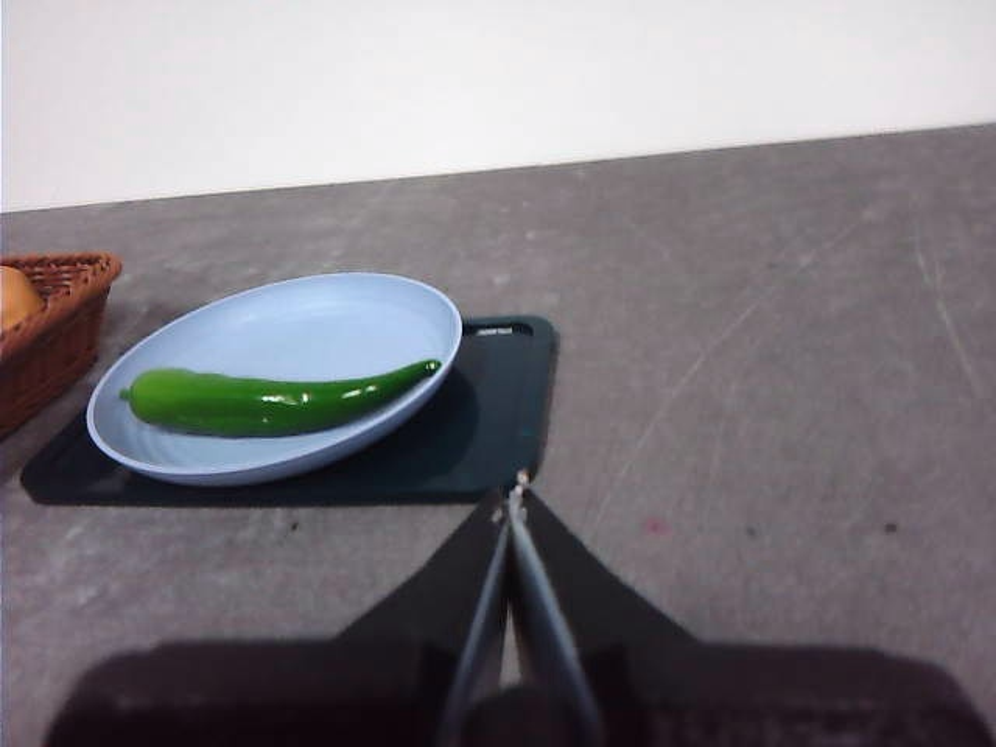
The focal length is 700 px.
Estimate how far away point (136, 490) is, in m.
0.34
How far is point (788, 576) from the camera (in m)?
0.26
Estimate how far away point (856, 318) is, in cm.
40.2
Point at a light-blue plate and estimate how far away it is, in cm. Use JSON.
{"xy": [347, 326], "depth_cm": 44.4}
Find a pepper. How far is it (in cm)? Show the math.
Pixel: (184, 400)
Opposite edges: (130, 405), (399, 396)
Size in the image = √((399 − 130)² + (405 − 396)²) = 269 px
Actual size ≈ 13.7 cm
Distance from the camera = focal length × actual size ÷ size in the image = 700 × 13.7 ÷ 269 = 35.7 cm
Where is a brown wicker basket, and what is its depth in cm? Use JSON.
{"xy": [50, 349], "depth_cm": 41.3}
